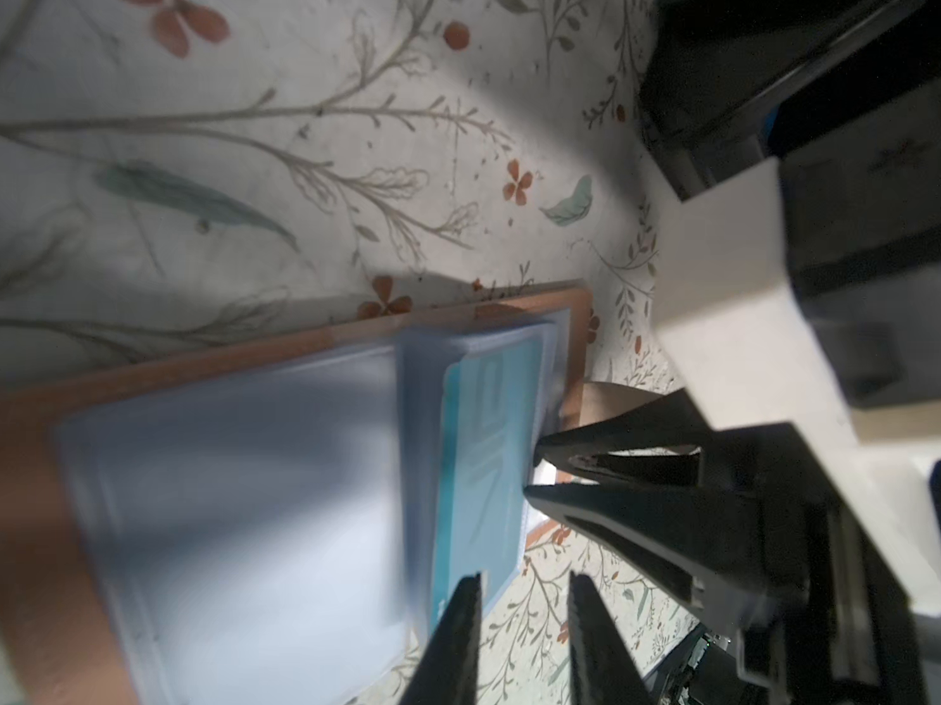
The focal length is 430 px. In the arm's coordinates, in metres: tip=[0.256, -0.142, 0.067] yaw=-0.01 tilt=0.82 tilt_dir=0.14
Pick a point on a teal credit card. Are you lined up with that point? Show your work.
Teal credit card: pixel (491, 389)
Spot straight below the gripper: (423, 513)
Error right in the picture ≈ 0.024 m
Error up in the picture ≈ 0.029 m
Picture right, in the arm's axes = (cos(yaw), sin(yaw)) = (cos(-0.01), sin(-0.01)) = (1.000, -0.010)
Picture up, in the arm's axes = (-sin(yaw), cos(yaw)) = (0.010, 1.000)
Move = error right × picture right + error up × picture up = 0.024 × (1.000, -0.010) + 0.029 × (0.010, 1.000) = (0.024, 0.029) m
Goal = tip + move = (0.256, -0.142) + (0.024, 0.029) = (0.280, -0.113) m
Distance to move = √(0.024² + 0.029²) = 0.038 m
Lined up (within 0.02 m)? 0.038 ≥ 0.02, so no
